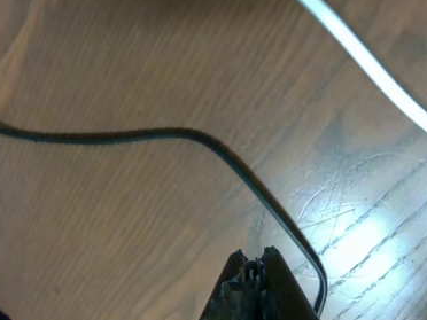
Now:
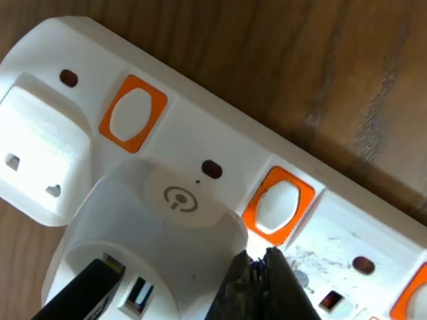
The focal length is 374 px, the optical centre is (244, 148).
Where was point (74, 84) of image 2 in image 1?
out of view
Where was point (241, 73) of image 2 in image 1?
out of view
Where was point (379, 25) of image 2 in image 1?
out of view
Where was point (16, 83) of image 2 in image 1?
out of view
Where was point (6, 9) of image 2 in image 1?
out of view
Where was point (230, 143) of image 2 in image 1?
out of view
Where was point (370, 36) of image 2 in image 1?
out of view
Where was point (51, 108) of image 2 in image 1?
out of view
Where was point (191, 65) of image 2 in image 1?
out of view
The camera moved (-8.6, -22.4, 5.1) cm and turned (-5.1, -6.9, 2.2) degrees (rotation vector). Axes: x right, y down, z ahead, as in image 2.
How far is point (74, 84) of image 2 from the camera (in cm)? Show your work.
Match in image 1: out of view, so can't triangulate
Depth ≈ 12.3 cm
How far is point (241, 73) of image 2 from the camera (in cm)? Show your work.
Match in image 1: out of view, so can't triangulate
Depth ≈ 13.2 cm
